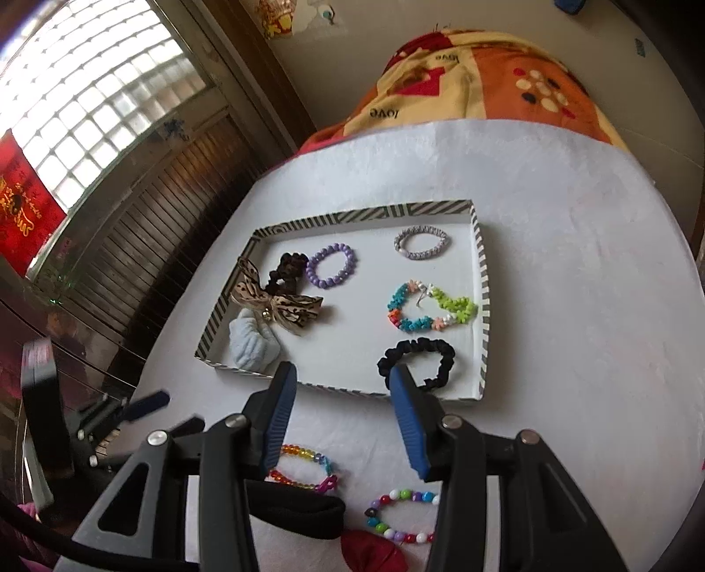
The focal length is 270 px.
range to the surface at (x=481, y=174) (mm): 299
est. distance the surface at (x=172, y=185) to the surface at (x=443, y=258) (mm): 583
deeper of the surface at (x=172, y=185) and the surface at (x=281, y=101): surface at (x=281, y=101)
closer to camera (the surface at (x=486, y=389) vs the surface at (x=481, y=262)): surface at (x=486, y=389)
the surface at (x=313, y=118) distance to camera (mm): 736
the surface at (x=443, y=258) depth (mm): 289
